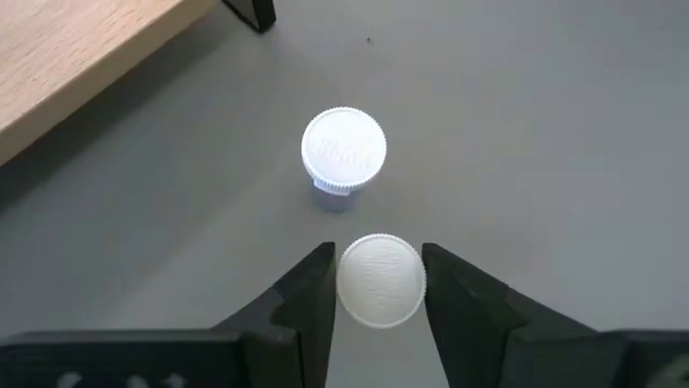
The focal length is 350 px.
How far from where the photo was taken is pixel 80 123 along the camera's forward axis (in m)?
0.17

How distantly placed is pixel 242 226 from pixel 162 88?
3.23 inches

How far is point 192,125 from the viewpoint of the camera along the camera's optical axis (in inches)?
6.85

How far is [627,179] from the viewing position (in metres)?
0.19

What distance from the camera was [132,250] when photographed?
158 millimetres

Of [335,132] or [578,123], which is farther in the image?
[578,123]

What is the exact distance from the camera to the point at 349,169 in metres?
0.12

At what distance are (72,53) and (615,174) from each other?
25.9 cm

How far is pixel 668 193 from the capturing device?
0.625 feet

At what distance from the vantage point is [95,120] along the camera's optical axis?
0.550 ft

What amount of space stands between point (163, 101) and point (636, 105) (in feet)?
0.86

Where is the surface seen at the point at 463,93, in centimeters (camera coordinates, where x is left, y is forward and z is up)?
(-6.4, 19.3, 5.8)

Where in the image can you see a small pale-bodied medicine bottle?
(379, 279)

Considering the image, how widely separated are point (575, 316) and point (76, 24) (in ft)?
0.82

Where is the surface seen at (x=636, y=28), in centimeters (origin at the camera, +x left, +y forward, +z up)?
(-17.8, 21.2, 10.4)

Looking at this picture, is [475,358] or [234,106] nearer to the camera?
[475,358]

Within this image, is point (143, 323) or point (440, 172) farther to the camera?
point (440, 172)

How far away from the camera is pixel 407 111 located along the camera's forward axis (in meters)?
0.19
